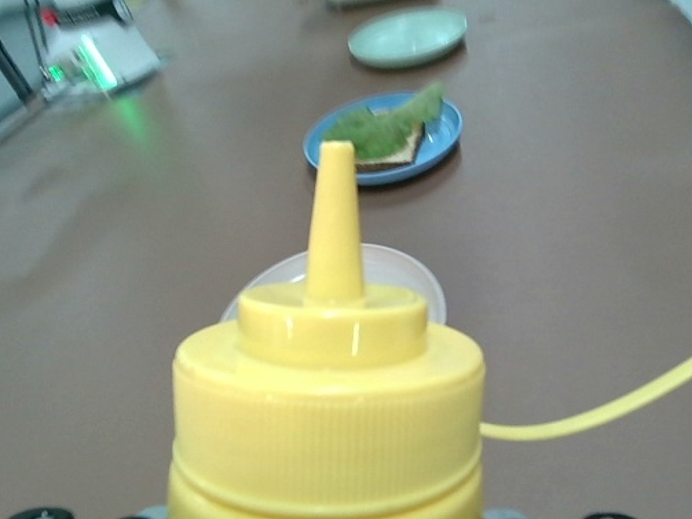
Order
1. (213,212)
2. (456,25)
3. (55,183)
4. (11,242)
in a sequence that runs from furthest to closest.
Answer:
(456,25) > (55,183) > (11,242) > (213,212)

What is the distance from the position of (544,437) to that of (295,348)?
0.318 m

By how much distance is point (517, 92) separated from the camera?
2.344 ft

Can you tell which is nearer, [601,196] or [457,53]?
[601,196]

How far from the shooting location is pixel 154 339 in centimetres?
51.2

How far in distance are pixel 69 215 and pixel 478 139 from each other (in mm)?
540

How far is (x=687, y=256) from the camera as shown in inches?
17.30

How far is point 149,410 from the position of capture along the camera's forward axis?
448 mm

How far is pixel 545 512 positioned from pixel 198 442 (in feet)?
0.984

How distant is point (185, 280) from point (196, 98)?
486mm

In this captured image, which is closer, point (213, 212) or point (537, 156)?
point (537, 156)

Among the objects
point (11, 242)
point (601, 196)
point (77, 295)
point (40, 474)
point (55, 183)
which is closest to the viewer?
point (40, 474)

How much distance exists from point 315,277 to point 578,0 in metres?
1.019

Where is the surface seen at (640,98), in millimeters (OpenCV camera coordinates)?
(363, -199, 640)

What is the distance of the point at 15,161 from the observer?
901 millimetres

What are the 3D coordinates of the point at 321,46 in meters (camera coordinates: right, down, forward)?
(-0.044, -0.391, 0.999)

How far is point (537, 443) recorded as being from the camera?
34.9cm

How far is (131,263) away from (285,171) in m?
0.216

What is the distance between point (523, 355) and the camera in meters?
0.404

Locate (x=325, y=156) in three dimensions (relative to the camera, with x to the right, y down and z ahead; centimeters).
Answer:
(-0.4, -2.0, 10.3)

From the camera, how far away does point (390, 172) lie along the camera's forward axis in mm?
599

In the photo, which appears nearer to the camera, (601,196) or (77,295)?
(601,196)

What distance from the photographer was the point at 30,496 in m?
0.412
